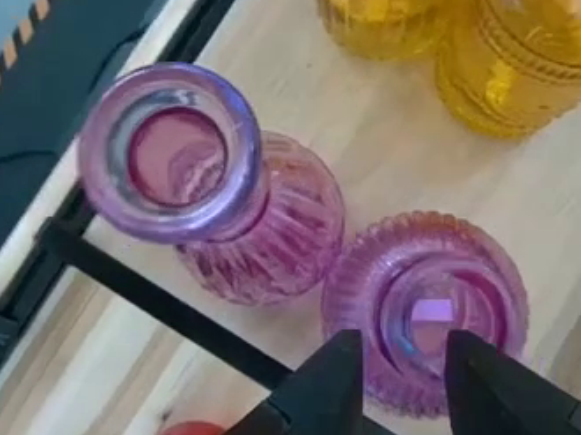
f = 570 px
Along its own axes, the gripper should go toward the yellow vase at pixel (573, 2) by 4.9 cm right and 6.8 cm up.
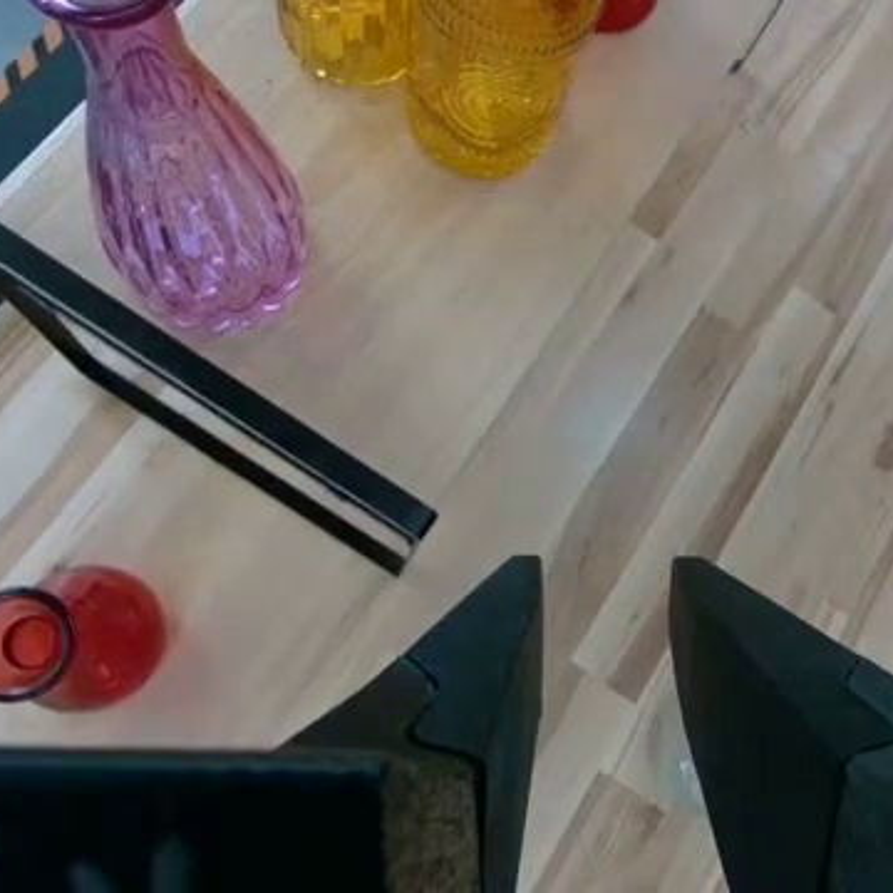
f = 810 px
Along its own axes, the gripper should go toward the ribbed pink vase at pixel (194, 184) by 11.3 cm left and 5.0 cm up.
